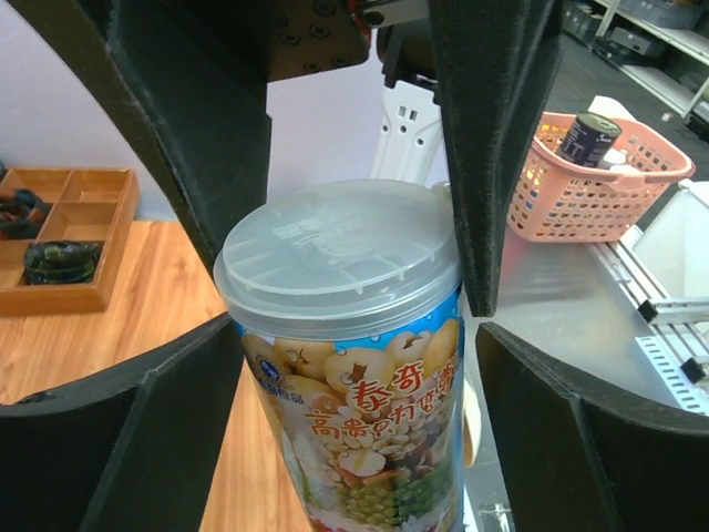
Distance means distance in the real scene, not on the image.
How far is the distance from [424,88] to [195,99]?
279mm

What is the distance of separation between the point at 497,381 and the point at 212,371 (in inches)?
3.17

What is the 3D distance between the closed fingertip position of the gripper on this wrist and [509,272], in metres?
0.625

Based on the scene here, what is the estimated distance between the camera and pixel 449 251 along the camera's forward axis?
0.328 feet

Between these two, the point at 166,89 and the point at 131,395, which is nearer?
the point at 131,395

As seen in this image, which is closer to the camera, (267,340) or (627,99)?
(267,340)

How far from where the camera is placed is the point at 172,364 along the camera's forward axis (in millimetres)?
95

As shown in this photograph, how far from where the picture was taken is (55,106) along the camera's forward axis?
618 millimetres

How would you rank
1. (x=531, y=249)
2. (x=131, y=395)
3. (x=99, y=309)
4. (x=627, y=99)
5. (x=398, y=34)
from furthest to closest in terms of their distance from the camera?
(x=627, y=99) → (x=531, y=249) → (x=99, y=309) → (x=398, y=34) → (x=131, y=395)

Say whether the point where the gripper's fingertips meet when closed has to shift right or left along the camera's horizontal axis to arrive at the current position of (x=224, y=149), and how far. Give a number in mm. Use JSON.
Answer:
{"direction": "left", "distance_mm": 39}

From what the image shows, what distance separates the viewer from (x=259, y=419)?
1.608 feet

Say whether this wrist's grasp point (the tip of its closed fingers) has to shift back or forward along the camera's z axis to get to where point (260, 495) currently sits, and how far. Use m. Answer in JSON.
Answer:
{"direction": "forward", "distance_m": 0.285}

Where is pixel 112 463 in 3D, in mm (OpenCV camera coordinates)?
(-42, 33, 72)

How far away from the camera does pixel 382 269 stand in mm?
93

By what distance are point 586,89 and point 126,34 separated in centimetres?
410.1

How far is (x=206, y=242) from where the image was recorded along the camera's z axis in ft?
0.387

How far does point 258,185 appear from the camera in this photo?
0.462 feet

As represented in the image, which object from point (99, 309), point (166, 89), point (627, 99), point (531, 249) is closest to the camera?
point (166, 89)

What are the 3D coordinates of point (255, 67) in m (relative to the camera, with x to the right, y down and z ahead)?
(-0.035, -0.067, 0.142)

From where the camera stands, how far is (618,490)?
0.214ft

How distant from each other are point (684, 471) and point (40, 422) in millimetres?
82

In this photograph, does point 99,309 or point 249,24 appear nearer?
point 249,24

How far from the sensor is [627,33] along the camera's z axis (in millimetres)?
3833

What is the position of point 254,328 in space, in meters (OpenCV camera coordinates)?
(-0.024, 0.013, 0.098)

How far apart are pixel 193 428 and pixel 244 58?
0.111 m

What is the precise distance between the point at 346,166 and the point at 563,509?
72.5 cm

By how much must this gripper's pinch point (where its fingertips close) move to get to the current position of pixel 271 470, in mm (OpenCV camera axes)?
(-93, 193, 304)
